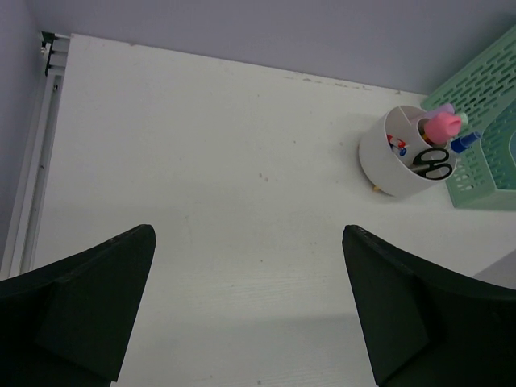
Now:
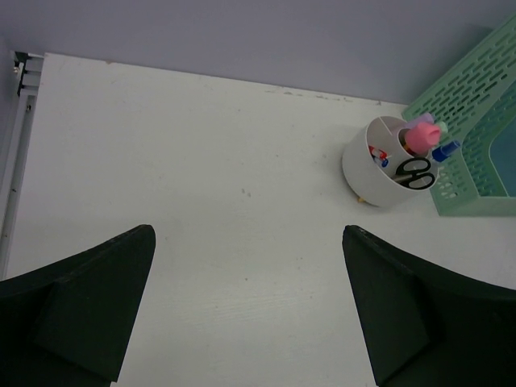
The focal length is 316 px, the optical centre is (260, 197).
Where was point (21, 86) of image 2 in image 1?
[48, 66]
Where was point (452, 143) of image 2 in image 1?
[472, 135]
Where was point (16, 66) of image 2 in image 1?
[43, 46]
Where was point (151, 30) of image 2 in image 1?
[174, 12]
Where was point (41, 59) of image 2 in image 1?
[67, 39]
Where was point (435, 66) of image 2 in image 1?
[458, 56]
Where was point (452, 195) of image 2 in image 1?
[468, 187]
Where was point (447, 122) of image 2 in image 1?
[467, 113]
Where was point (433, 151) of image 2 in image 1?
[452, 142]
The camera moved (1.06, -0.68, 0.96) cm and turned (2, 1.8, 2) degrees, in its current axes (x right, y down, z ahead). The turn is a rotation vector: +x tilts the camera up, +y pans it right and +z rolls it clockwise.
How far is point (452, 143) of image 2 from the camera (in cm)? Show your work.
Match in image 1: (472, 135)
Lens distortion: small
Corrected for the turn = (472, 135) rotated by (-2, -1.8, -2) degrees = (455, 141)
Shift in x = 455 - 452 = 3 px, too small to triangulate
Depth ~ 47.3 cm
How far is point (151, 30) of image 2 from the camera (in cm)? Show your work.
Match in image 1: (174, 12)
Lens distortion: small
Corrected for the turn = (174, 12) rotated by (-2, -1.8, -2) degrees = (159, 28)
Shift in x = 159 - 151 = 8 px, too small to triangulate
Depth ~ 47.9 cm
